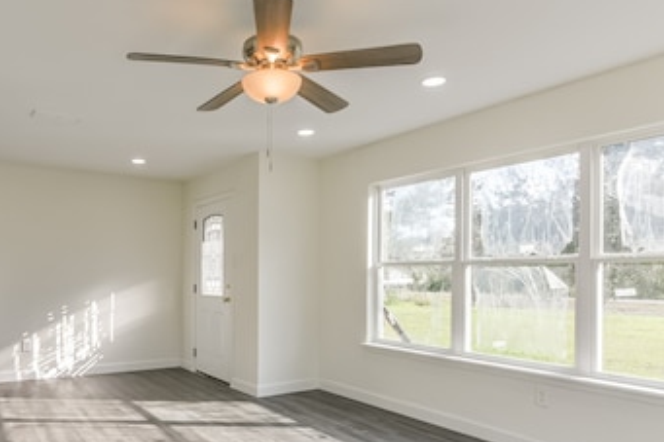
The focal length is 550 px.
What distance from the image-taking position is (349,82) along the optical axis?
3.75 meters

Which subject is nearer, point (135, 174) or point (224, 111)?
point (224, 111)

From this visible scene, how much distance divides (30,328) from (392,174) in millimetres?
4372

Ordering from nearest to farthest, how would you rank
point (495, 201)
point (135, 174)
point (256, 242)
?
point (495, 201) < point (256, 242) < point (135, 174)

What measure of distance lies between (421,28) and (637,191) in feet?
5.91

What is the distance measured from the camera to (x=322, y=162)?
611 centimetres

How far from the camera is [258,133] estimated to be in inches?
195

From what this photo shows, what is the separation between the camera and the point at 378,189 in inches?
219

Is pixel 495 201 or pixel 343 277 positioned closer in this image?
pixel 495 201

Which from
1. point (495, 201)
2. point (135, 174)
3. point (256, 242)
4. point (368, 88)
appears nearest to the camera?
point (368, 88)

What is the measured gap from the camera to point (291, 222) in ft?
19.2

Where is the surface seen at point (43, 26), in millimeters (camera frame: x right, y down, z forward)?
(-1483, -997, 2717)

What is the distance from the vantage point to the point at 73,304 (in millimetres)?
6147

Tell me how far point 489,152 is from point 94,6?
302 cm

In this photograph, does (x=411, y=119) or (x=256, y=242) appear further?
(x=256, y=242)

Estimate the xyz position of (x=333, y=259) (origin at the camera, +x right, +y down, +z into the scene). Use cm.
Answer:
(-1, 43, 584)

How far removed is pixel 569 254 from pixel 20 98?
4.01m

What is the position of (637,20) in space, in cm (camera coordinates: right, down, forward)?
(147, -97, 312)

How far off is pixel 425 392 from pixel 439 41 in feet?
9.50

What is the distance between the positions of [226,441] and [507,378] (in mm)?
2122

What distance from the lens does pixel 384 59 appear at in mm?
2560

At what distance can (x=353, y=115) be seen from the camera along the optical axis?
14.8 feet

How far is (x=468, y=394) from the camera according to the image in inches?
174
